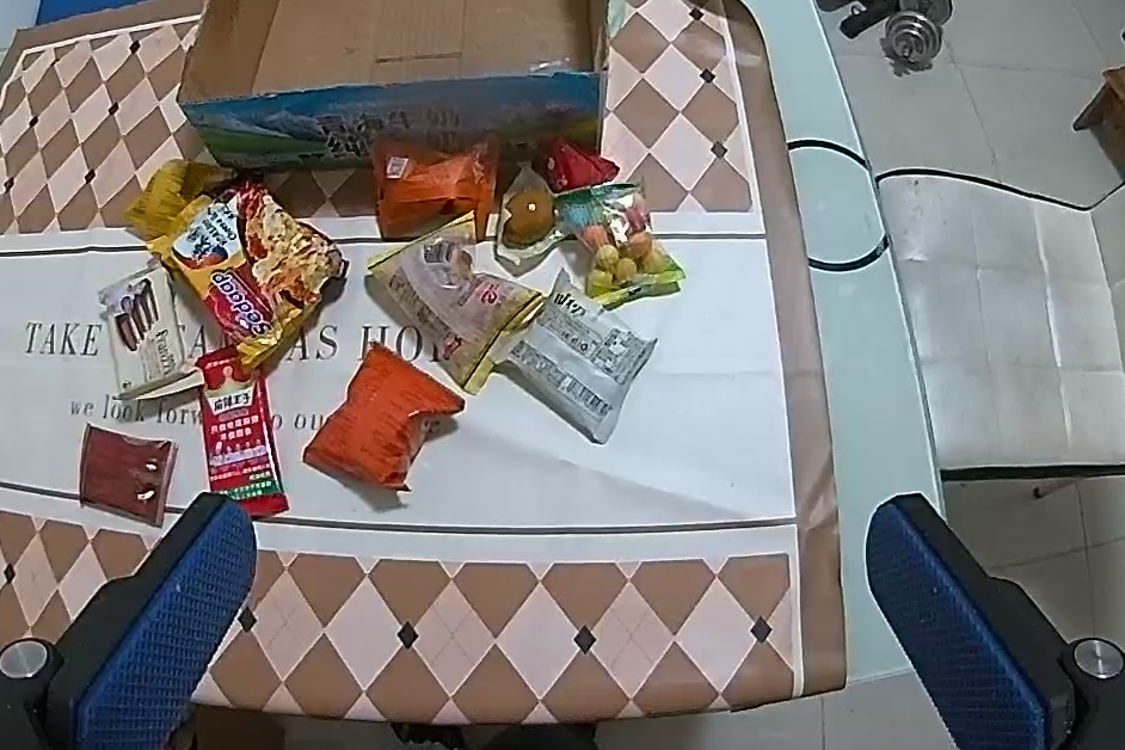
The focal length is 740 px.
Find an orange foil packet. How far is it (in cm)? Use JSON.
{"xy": [423, 185], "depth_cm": 56.4}
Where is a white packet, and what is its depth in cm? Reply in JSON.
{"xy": [576, 352], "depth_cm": 53.3}
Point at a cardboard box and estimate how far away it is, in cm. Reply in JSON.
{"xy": [443, 13], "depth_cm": 69.1}
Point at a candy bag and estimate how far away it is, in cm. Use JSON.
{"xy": [370, 438], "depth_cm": 49.1}
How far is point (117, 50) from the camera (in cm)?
70.1
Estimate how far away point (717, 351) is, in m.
0.561
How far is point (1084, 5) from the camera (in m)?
1.716
